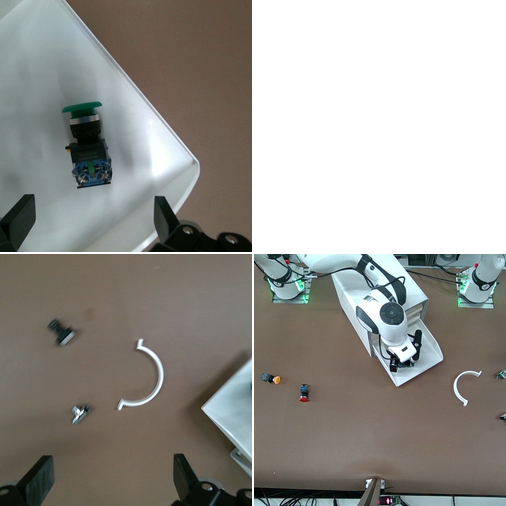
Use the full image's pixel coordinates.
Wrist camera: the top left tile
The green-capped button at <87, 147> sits 2.0 inches from the gripper's fingertips.
